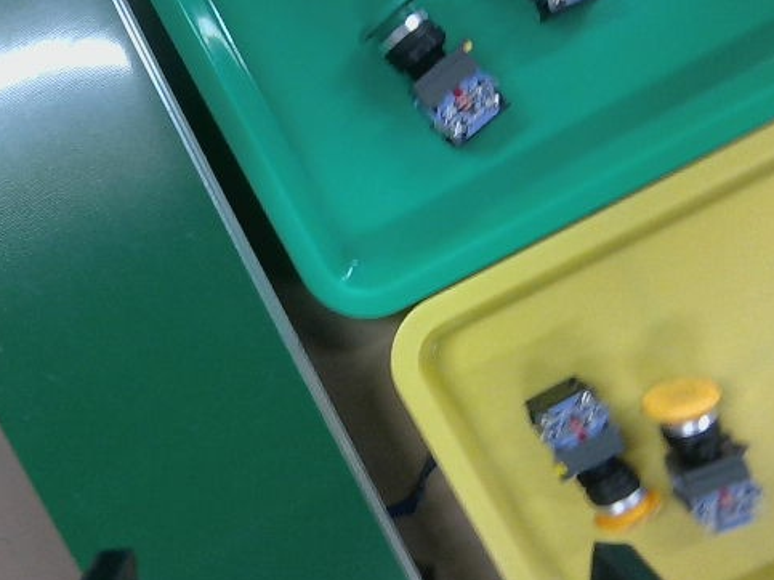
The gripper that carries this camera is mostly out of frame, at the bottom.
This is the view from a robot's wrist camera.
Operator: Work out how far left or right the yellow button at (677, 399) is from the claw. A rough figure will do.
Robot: right: 18 cm
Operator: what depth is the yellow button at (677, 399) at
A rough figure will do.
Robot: 38 cm
